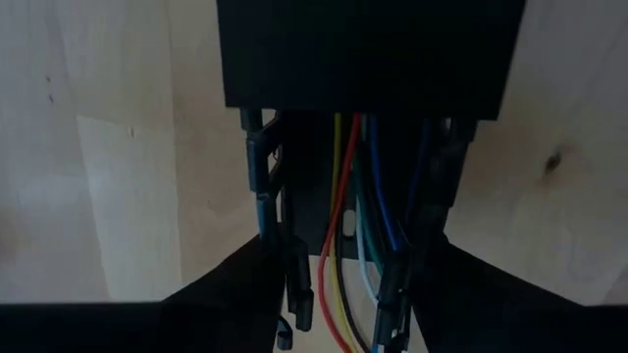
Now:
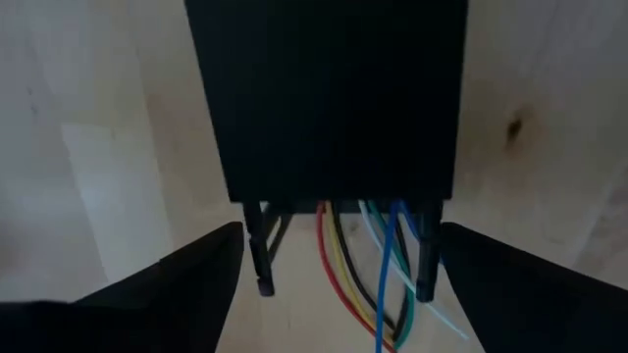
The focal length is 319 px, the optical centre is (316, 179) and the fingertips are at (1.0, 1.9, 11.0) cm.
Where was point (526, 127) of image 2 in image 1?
[565, 163]
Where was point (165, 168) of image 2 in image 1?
[183, 173]
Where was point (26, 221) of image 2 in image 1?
[26, 208]
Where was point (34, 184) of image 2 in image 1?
[40, 172]
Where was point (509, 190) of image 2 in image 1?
[539, 225]
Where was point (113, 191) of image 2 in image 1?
[123, 189]
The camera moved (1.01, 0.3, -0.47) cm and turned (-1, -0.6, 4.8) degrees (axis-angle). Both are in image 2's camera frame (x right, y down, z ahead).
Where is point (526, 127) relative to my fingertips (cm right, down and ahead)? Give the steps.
Same point in image 1: (565, 163)
Lens distortion: small
Without the rotation = (565, 163) rotated by (1, 0.6, -4.8) degrees = (568, 136)
Parallax in x = 568 - 526 = 42 px
Pixels from centre = 568 - 316 = 252 px
Depth = (focal length * move right - pixels from centre * move ahead) / parallax = (319 * 1.01 - 252 * (-0.47)) / 42 = (322.19 - (-118.44)) / 42 = 440.63 / 42 = 10.5 cm
Right of the camera = (x - centre x) * depth / focal length = (526 - 316) * 10.5 / 319 = 6.9 cm
Down from the camera = (y - centre y) * depth / focal length = (127 - 179) * 10.5 / 319 = -1.7 cm
From the fingertips = (right, down, depth) - fingertips = (6.9, -1.7, 10.5) - (1.0, 1.9, 11.0) = (5.9, -3.6, -0.5) cm
Would the fingertips close on that exact spot? no
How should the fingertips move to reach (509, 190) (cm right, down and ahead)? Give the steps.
Same point in image 1: (539, 225)
Lens distortion: small
Without the rotation = (539, 225) rotated by (1, 0.6, -4.8) degrees = (546, 201)
Parallax in x = 546 - 509 = 37 px
Pixels from centre = 546 - 316 = 230 px
Depth = (focal length * move right - pixels from centre * move ahead) / parallax = (319 * 1.01 - 230 * (-0.47)) / 37 = (322.19 - (-108.1)) / 37 = 430.29 / 37 = 11.6 cm
Right of the camera = (x - centre x) * depth / focal length = (509 - 316) * 11.6 / 319 = 7.0 cm
Down from the camera = (y - centre y) * depth / focal length = (190 - 179) * 11.6 / 319 = 0.4 cm
From the fingertips = (right, down, depth) - fingertips = (7.0, 0.4, 11.6) - (1.0, 1.9, 11.0) = (6.0, -1.5, 0.6) cm
Would the fingertips close on that exact spot? no
